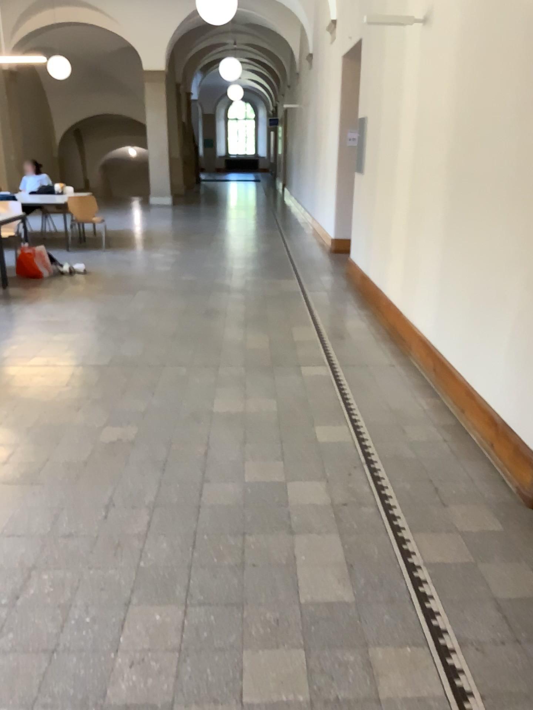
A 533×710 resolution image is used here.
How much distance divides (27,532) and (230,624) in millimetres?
1001

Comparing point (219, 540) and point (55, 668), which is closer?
point (55, 668)

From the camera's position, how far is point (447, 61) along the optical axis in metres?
3.84

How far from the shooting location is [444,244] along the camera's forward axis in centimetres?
387

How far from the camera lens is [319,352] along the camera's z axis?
4.61 metres

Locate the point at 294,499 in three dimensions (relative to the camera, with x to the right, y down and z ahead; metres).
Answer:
(0.13, 0.70, 2.73)

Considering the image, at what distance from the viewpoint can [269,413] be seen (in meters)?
3.59

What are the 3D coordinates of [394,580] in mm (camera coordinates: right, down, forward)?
(480, 867, 2219)

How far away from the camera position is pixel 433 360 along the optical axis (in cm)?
408

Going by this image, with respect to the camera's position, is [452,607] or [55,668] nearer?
[55,668]

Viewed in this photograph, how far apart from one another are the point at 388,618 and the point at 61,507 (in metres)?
1.48

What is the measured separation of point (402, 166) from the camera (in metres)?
4.88

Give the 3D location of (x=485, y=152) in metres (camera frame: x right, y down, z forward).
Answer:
(1.18, -1.04, 3.18)

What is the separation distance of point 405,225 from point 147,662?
3831mm

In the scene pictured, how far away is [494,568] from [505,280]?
4.62 feet

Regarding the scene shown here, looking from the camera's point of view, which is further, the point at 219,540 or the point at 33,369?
the point at 33,369

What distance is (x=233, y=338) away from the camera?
491 cm

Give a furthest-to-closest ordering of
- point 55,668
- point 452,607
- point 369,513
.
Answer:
point 369,513 > point 452,607 > point 55,668

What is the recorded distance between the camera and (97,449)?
10.3 ft

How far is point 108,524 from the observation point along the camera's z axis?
2.53 m

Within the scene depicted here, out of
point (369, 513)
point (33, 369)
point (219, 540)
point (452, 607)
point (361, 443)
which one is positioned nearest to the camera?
point (452, 607)

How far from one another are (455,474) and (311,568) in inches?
40.7

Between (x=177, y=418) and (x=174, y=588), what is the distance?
1415mm
